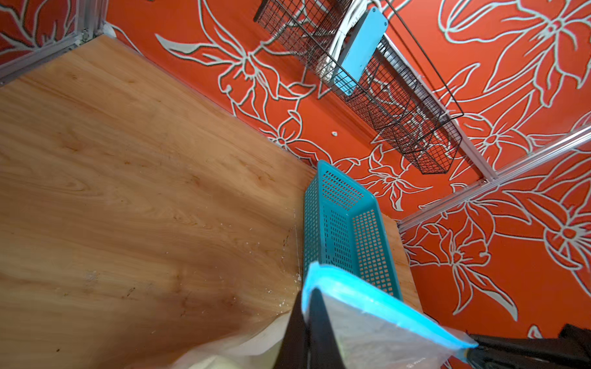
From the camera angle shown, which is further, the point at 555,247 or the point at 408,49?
the point at 555,247

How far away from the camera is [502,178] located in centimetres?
75.4

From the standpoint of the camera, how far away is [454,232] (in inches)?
32.99

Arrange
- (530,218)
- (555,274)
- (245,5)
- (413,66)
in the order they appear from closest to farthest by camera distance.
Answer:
1. (245,5)
2. (413,66)
3. (555,274)
4. (530,218)

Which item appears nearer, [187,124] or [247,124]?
[187,124]

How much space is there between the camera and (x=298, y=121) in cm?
67.4

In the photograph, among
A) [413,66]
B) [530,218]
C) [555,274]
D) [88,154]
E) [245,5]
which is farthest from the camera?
[530,218]

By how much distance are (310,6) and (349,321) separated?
557 millimetres

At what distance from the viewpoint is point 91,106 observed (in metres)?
0.407

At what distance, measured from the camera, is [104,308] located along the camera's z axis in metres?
0.298

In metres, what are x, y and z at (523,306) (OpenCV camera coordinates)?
(0.665, 0.334, 0.614)

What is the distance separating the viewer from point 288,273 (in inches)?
19.42

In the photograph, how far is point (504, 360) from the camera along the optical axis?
0.183 meters

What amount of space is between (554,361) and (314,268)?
0.248 meters

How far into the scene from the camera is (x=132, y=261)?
1.111 feet

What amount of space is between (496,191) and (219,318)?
0.972 meters

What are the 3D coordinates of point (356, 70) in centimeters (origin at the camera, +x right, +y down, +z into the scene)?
(12.7, -21.9, 43.4)

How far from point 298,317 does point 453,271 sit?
0.962m

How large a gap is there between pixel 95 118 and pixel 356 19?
19.89 inches

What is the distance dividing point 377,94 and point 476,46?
0.805 feet

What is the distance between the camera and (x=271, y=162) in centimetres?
64.2

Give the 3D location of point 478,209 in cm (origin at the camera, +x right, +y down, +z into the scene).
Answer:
(69.7, 9.0, 80.0)
